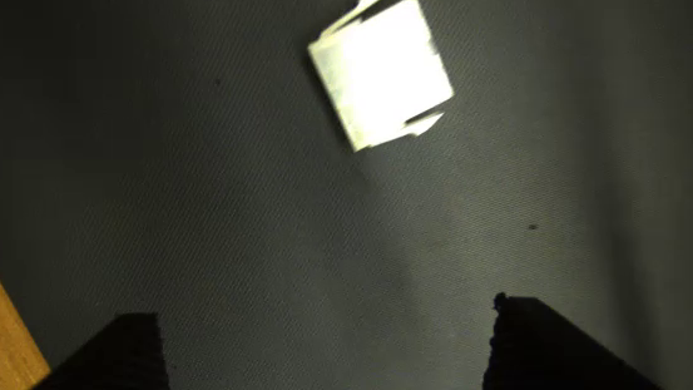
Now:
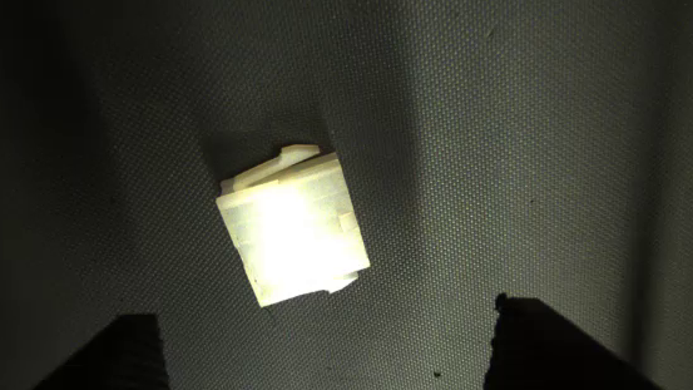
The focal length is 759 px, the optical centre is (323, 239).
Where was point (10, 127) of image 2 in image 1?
[83, 71]
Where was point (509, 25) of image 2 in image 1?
out of view
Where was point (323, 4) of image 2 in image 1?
out of view
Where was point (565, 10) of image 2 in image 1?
out of view
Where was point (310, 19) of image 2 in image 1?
out of view
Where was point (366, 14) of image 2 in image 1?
out of view
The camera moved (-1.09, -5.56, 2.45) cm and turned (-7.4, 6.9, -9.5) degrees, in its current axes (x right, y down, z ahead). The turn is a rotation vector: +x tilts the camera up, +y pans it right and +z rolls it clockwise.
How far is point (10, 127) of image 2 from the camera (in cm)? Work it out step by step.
Same point in image 1: (83, 71)
Lens distortion: small
With the camera's turn undone = (83, 71) rotated by (7.4, -6.9, 9.5) degrees = (8, -95)
Shift in y = -95 - 127 = -222 px
Pixels from centre = -95 - 239 = -334 px
Depth = (focal length * move down - pixels from centre * move ahead) / shift = (759 * (-5.56) - (-334) * 2.45) / (-222) = (-4220.04 - (-818.3)) / (-222) = -3401.74 / (-222) = 15.3 cm
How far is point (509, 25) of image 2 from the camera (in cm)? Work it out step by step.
Same point in image 1: out of view, so can't triangulate
Depth by eye: about 15.2 cm
